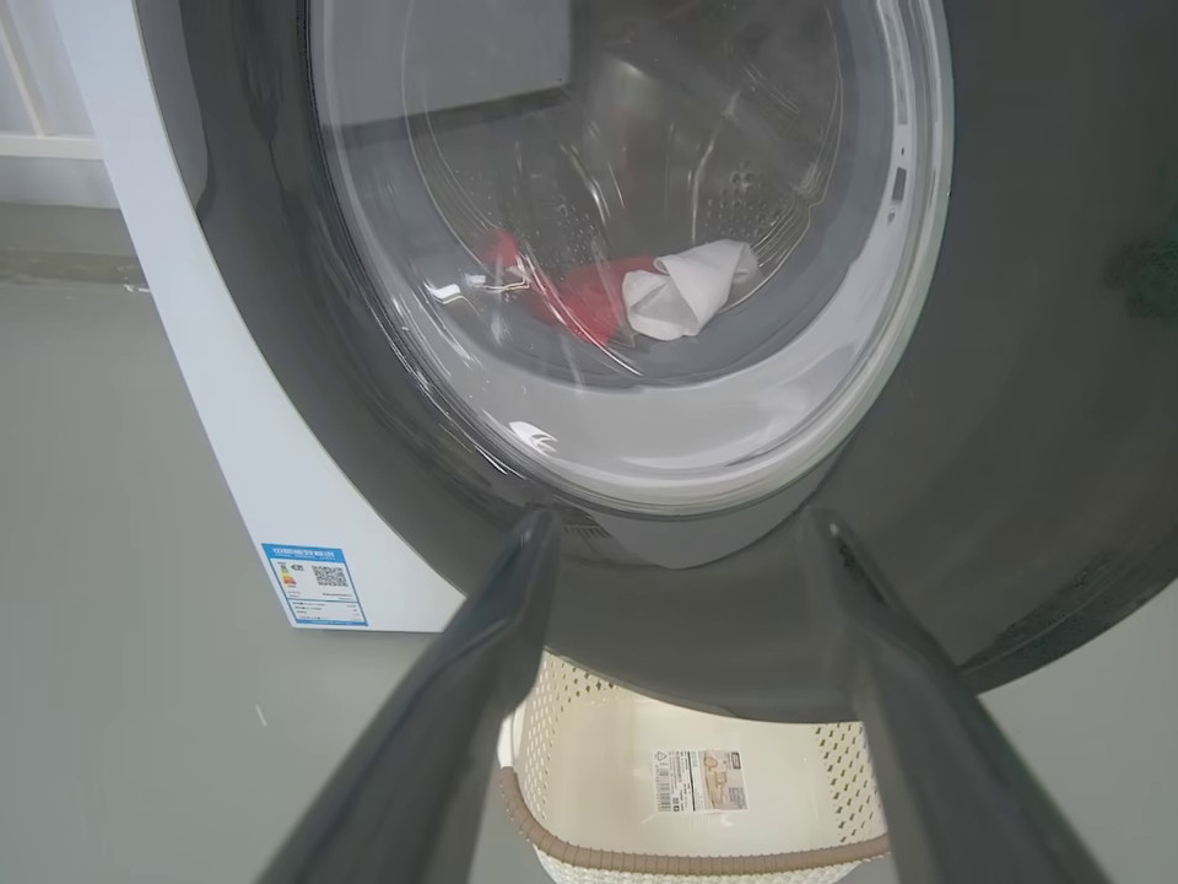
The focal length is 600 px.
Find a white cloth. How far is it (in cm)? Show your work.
Pixel: (676, 298)
Endpoints: (627, 311), (759, 272)
Size in pixels = √((759 − 627)² + (311 − 272)²) = 138 px
Real size ≈ 11.1 cm
Depth = focal length × real size ÷ size in pixels = 600 × 11.1 ÷ 138 = 48.3 cm
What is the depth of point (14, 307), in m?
1.07
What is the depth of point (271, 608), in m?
0.64
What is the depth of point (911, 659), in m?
0.07
